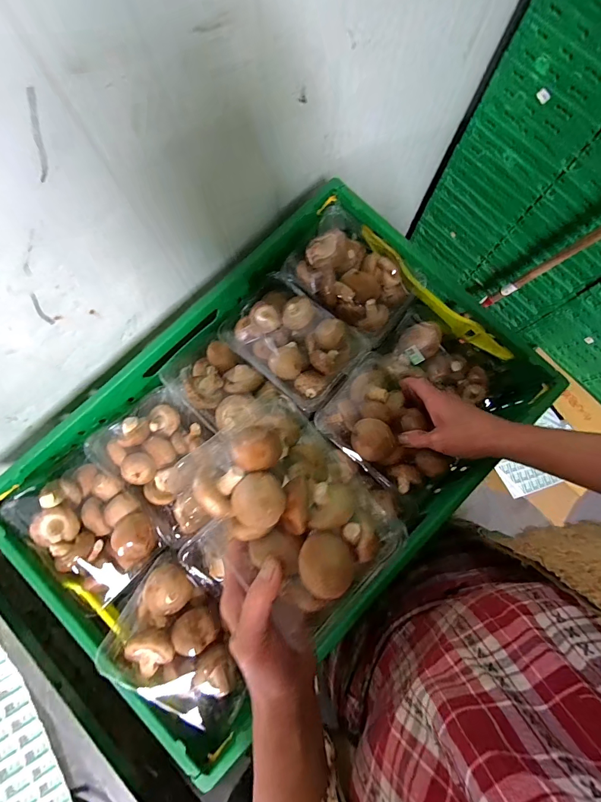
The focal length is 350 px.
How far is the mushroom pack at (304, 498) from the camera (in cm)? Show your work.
Opposite edges: (197, 448), (351, 600)
True size ≈ 17.5 cm
Size in the image = √((351 - 197)² + (600 - 448)²) = 216 px
Distance from the camera = focal length × true size / size in the image = 350 × 17.5 / 216 = 28.4 cm
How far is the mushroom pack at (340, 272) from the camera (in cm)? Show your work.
Opposite edges: (311, 238), (402, 317)
True size ≈ 16.2 cm
Size in the image = √((402 - 311)² + (317 - 238)²) = 121 px
Distance from the camera = focal length × true size / size in the image = 350 × 16.2 / 121 = 46.9 cm
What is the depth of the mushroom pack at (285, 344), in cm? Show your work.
Opposite edges: (248, 302), (341, 380)
True size ≈ 16.1 cm
Size in the image = √((341 - 248)² + (380 - 302)²) = 121 px
Distance from the camera = focal length × true size / size in the image = 350 × 16.1 / 121 = 46.6 cm
